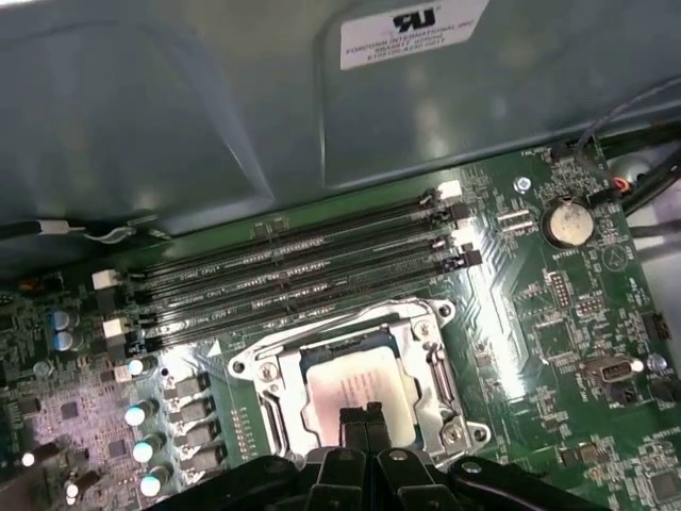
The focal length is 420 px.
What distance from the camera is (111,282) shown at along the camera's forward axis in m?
0.168

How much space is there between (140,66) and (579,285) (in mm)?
194

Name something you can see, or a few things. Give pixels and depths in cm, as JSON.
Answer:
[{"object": "cpu cover", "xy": [350, 325], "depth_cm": 18.5}]

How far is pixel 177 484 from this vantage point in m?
0.178

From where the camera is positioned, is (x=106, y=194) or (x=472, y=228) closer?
(x=106, y=194)

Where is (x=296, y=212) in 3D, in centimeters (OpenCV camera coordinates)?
(-1.9, -2.1, 19.1)

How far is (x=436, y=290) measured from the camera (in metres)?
0.190

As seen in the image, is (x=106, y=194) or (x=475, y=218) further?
(x=475, y=218)

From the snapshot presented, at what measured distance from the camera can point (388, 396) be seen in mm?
177

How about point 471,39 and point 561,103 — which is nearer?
point 471,39

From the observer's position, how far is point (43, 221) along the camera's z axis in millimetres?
141

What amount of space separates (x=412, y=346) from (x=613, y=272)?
10.2 cm

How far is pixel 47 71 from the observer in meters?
0.072

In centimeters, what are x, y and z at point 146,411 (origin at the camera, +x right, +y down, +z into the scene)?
(-8.0, 6.3, 17.5)

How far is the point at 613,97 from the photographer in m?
0.164

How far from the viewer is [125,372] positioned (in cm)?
18.2

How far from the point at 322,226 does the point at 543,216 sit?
0.336 ft

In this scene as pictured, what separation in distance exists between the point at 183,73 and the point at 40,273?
0.152 meters
